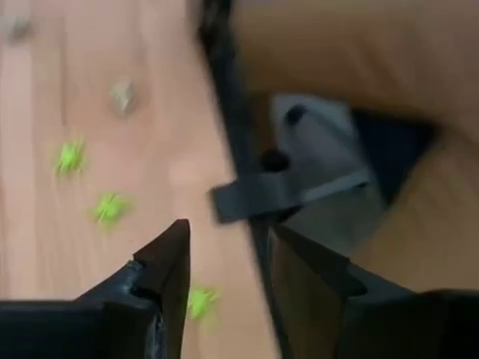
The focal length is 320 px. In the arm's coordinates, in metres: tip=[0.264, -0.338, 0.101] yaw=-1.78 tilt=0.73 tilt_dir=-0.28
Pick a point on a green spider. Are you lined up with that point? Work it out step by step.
Green spider: pixel (201, 301)
Spot straight below the gripper: (202, 272)
Error right in the picture ~ -0.001 m
Error up in the picture ~ -0.018 m
Picture right, in the arm's axes = (cos(yaw), sin(yaw)) = (cos(-1.78), sin(-1.78)) = (-0.208, -0.978)
Picture up, in the arm's axes = (-sin(yaw), cos(yaw)) = (0.978, -0.208)
Move = error right * picture right + error up * picture up = -0.001 * (-0.208, -0.978) + (-0.018) * (0.978, -0.208) = (-0.017, 0.005) m
Goal = tip + move = (0.264, -0.338) + (-0.017, 0.005) = (0.247, -0.333) m
Distance to move = sqrt((-0.017)**2 + 0.005**2) = 0.018 m
Lined up (within 0.02 m)? 0.018 < 0.02, so yes
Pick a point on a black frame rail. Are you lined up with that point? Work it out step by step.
Black frame rail: pixel (236, 121)
Spot straight below the gripper: (202, 272)
Error right in the picture ~ 0.027 m
Error up in the picture ~ 0.111 m
Picture right, in the arm's axes = (cos(yaw), sin(yaw)) = (cos(-1.78), sin(-1.78)) = (-0.208, -0.978)
Picture up, in the arm's axes = (-sin(yaw), cos(yaw)) = (0.978, -0.208)
Move = error right * picture right + error up * picture up = 0.027 * (-0.208, -0.978) + 0.111 * (0.978, -0.208) = (0.103, -0.049) m
Goal = tip + move = (0.264, -0.338) + (0.103, -0.049) = (0.367, -0.387) m
Distance to move = sqrt(0.103**2 + (-0.049)**2) = 0.114 m
Lined up (within 0.02 m)? 0.114 >= 0.02, so no
